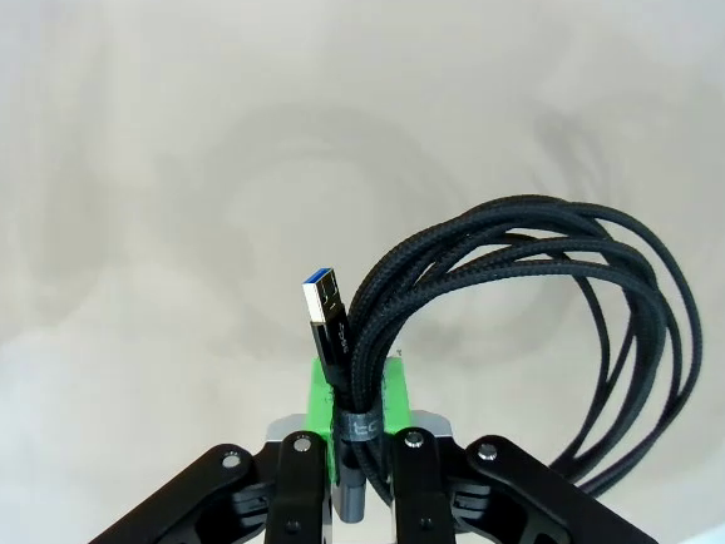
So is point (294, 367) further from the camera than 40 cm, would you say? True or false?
False.
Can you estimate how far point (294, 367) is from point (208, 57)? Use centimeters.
Roughly 17 cm.
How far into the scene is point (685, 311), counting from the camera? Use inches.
I'd estimate 9 in.
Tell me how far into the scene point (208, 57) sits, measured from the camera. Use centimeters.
20 cm or so.
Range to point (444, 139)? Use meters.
0.22 m or so.
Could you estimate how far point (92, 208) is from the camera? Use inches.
9 in from the camera.
